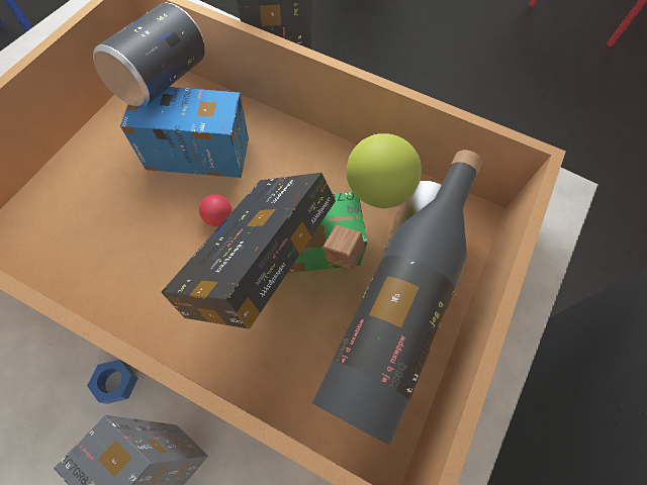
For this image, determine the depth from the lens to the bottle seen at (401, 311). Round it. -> 37cm
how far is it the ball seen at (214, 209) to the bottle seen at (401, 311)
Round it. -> 26cm
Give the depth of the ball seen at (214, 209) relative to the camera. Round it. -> 51cm
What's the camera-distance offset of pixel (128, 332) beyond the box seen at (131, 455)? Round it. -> 20cm
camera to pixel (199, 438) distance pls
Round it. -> 44cm
